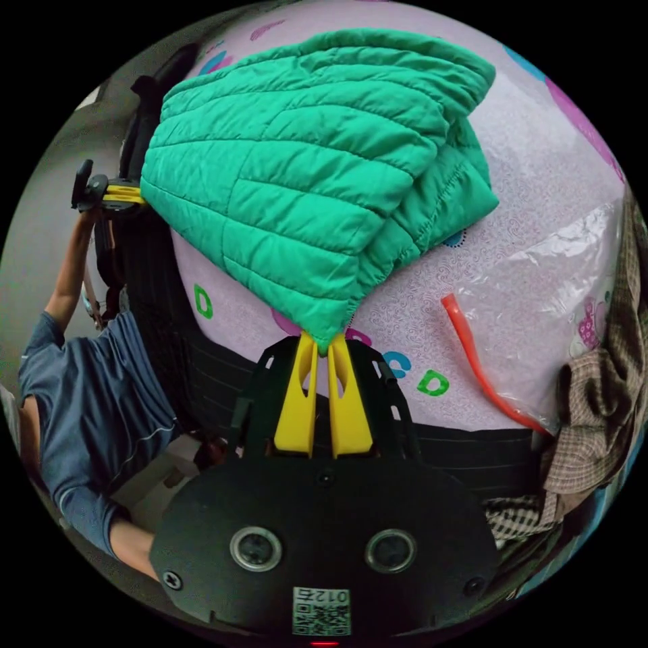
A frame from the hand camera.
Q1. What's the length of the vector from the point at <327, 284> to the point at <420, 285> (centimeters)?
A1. It's about 9.1 cm.

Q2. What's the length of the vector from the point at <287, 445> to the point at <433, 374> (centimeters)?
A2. It's about 17.1 cm.

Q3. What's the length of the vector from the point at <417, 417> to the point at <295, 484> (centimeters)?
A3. It's about 21.6 cm.

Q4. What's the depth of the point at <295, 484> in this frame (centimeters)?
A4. The camera is 4.2 cm from the point at <295, 484>.

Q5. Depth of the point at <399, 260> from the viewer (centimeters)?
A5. Estimated at 10.9 cm.

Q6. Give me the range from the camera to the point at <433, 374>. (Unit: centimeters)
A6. Its depth is about 17.3 cm.

